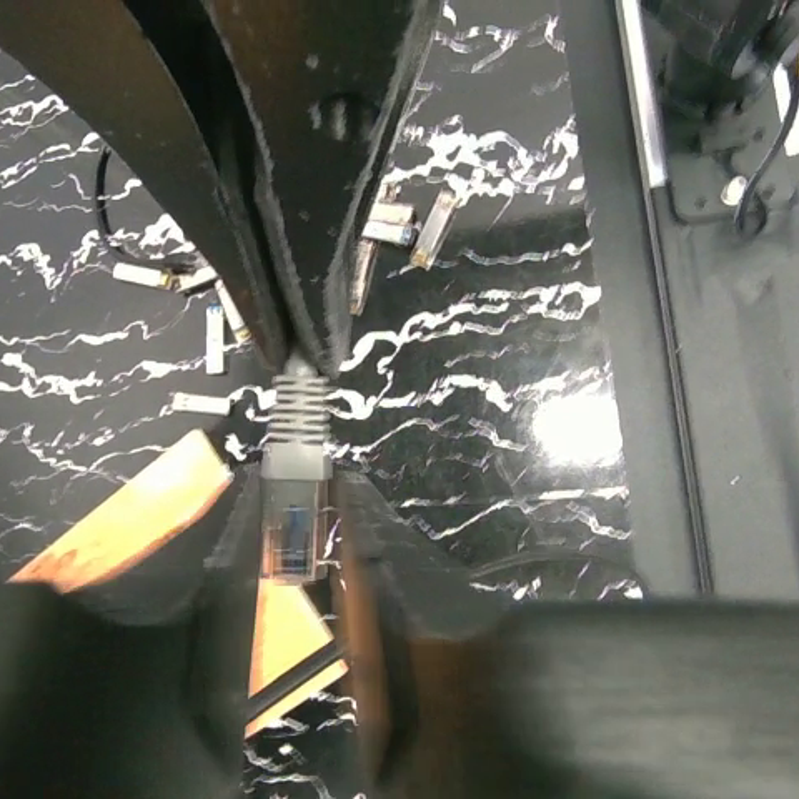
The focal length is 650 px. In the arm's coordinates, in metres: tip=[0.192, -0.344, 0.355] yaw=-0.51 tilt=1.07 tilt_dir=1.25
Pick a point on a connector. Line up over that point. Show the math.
Connector: at (297, 466)
Going straight down, the gripper lands at: (303, 489)
Error right in the picture ≈ 0.003 m
Error up in the picture ≈ 0.004 m
Picture right, in the arm's axes = (cos(yaw), sin(yaw)) = (cos(-0.51), sin(-0.51)) = (0.873, -0.488)
Picture up, in the arm's axes = (-sin(yaw), cos(yaw)) = (0.488, 0.873)
Move = error right × picture right + error up × picture up = 0.003 × (0.873, -0.488) + 0.004 × (0.488, 0.873) = (0.005, 0.002) m
Goal = tip + move = (0.192, -0.344) + (0.005, 0.002) = (0.197, -0.342) m
Distance to move = √(0.005² + 0.002²) = 0.005 m
Lined up already (within 0.02 m)? 0.005 < 0.02, so yes
